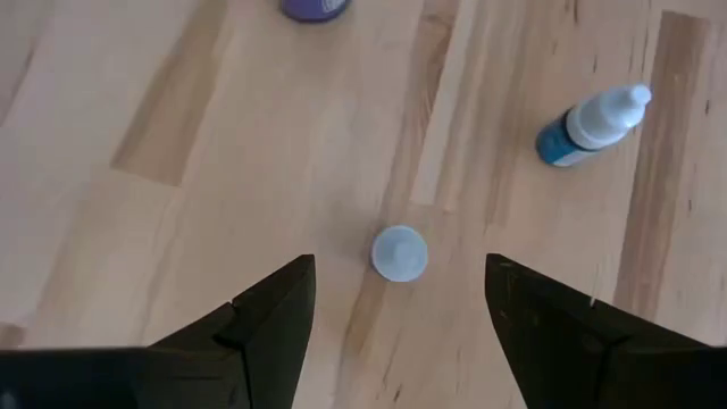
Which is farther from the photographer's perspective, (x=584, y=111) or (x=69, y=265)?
(x=69, y=265)

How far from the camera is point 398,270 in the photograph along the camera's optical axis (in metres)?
0.114

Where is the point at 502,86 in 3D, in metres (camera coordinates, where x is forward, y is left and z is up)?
(0.158, -0.059, 0.051)

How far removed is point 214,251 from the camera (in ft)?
0.485

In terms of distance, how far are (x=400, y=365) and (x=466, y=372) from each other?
0.025 m

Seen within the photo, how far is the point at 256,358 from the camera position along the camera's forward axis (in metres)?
0.063

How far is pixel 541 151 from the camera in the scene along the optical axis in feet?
0.495

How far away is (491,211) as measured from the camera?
0.491 ft

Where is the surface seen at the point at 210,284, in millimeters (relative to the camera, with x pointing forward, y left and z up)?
(146, 62, -31)

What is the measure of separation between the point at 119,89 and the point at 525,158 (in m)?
0.177

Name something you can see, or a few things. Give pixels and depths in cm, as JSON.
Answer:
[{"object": "teal bottle", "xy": [591, 123], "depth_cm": 12.0}, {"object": "small bottle", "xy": [398, 252], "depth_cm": 11.1}]

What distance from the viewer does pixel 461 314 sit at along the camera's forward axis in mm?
144

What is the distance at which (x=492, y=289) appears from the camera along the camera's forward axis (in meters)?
0.099

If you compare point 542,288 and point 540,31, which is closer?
point 542,288

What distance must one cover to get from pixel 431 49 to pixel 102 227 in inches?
6.20

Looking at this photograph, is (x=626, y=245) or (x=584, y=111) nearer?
(x=584, y=111)

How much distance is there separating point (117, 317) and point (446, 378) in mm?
131

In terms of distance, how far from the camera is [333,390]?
139 mm
